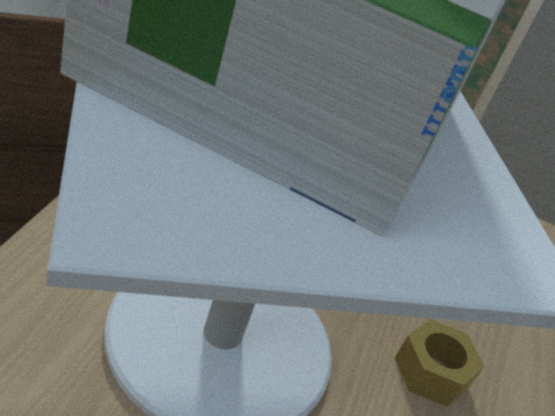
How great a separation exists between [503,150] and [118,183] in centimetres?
176.7

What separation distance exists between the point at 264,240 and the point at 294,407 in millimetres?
158

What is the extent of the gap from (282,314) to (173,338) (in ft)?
0.212

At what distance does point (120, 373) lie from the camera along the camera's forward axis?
333 millimetres

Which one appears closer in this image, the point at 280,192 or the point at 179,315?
the point at 280,192

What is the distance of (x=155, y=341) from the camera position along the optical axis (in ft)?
1.154

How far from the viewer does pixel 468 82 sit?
270.9 cm

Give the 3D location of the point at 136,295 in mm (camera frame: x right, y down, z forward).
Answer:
(-74, 46, 371)

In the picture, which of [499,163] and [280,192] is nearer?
[280,192]

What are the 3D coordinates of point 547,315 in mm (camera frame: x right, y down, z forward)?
(86, 34, 224)

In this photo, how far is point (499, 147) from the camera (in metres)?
1.855

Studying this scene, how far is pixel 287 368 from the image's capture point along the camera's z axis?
36.1 centimetres

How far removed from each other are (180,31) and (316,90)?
1.87 inches

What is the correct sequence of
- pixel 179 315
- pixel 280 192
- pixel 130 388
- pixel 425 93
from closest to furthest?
pixel 425 93
pixel 280 192
pixel 130 388
pixel 179 315

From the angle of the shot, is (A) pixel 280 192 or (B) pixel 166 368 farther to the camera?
(B) pixel 166 368

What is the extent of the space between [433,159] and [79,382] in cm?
19.2

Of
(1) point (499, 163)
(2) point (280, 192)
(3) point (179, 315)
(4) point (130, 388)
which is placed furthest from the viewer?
(3) point (179, 315)

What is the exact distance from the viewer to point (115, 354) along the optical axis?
33.9 centimetres

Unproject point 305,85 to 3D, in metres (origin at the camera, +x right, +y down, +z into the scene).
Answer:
(0.008, -0.037, 0.213)

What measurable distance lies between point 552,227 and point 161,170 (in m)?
0.407

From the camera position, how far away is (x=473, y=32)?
7.63 inches

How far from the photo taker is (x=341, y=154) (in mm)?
220

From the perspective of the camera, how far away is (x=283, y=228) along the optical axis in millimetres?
220
